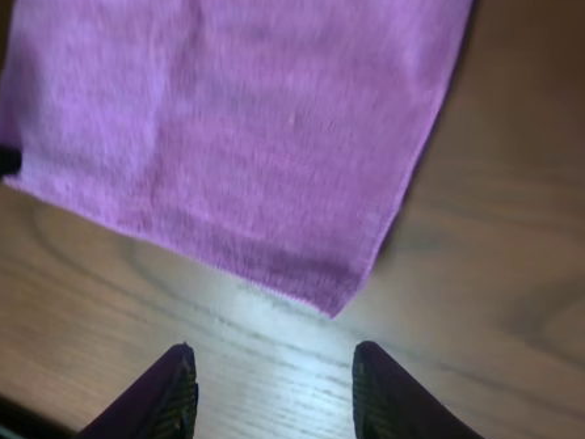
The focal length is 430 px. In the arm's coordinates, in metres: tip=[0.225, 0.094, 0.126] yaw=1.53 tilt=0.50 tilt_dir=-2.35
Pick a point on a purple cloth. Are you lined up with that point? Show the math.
Purple cloth: pixel (215, 114)
Going straight down, the gripper lands at: (369, 264)
Gap right in the picture ≈ -0.089 m
Gap up in the picture ≈ 0.079 m
Picture right, in the arm's axes = (cos(yaw), sin(yaw)) = (cos(1.53), sin(1.53)) = (0.041, 0.999)
Picture up, in the arm's axes = (-sin(yaw), cos(yaw)) = (-0.999, 0.041)
Move = gap right * picture right + gap up * picture up = -0.089 * (0.041, 0.999) + 0.079 * (-0.999, 0.041) = (-0.083, -0.086) m
Goal = tip + move = (0.225, 0.094) + (-0.083, -0.086) = (0.142, 0.008) m
Length of the move = sqrt((-0.083)^2 + (-0.086)^2) = 0.120 m
Lined up (within 0.02 m)? 0.120 >= 0.02, so no
